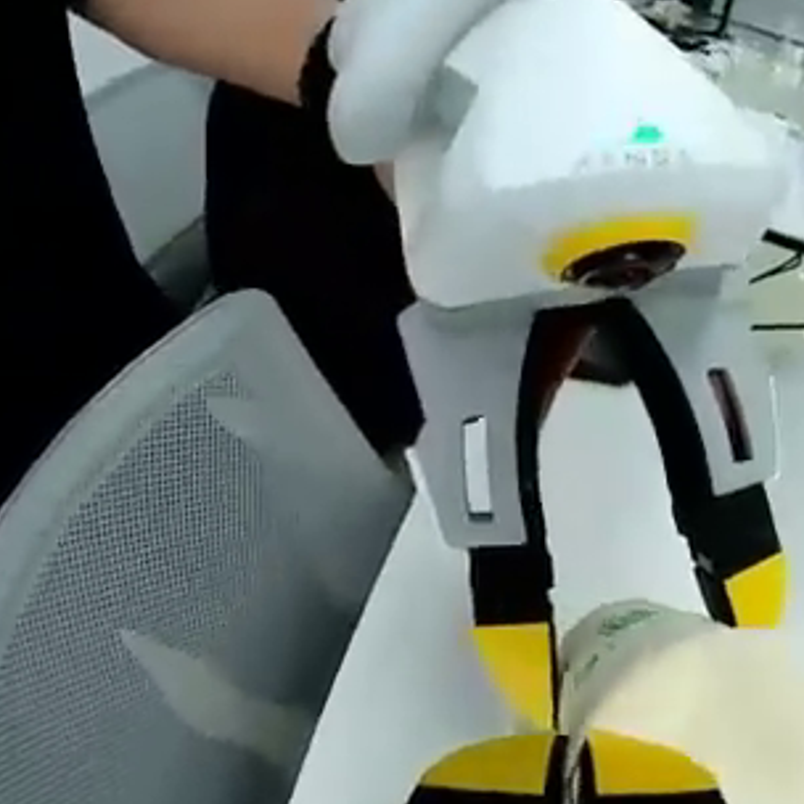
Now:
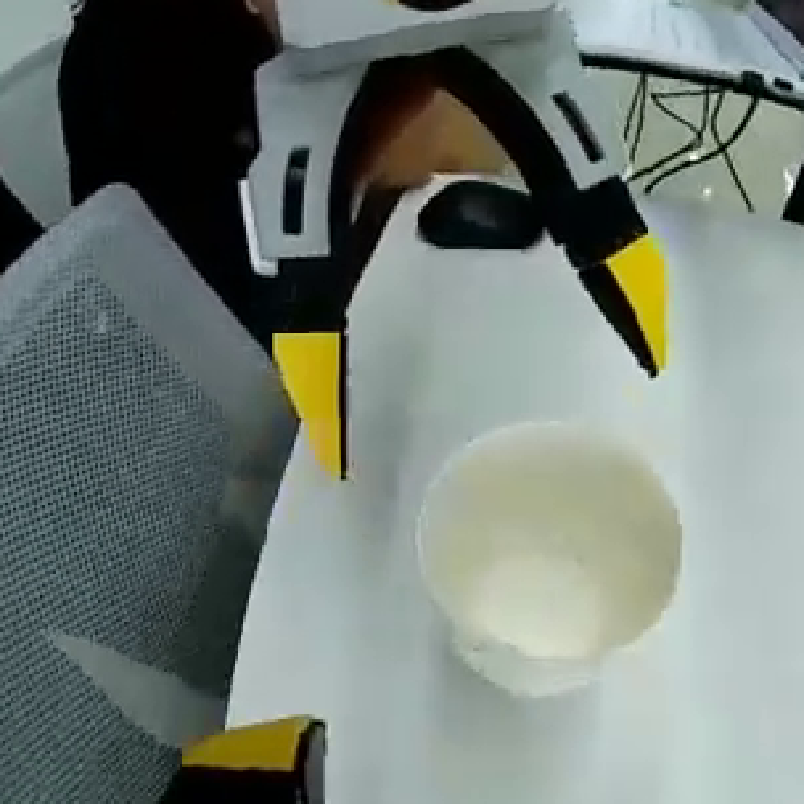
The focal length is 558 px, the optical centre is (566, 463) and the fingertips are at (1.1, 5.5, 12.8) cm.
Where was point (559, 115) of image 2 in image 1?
[710, 393]
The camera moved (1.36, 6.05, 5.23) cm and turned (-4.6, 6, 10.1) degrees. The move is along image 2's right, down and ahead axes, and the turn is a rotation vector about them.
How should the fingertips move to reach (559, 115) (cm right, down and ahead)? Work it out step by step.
In image 1: (710, 393)
Lens distortion: too large to triangulate
Depth ≈ 15.2 cm
Right of the camera ≈ -0.2 cm
Down from the camera ≈ -11.1 cm
From the fingertips = (right, down, depth) - fingertips = (-0.2, -11.1, 15.2) - (1.1, 5.5, 12.8) = (-1.3, -16.6, 2.4) cm
Between the fingers? no
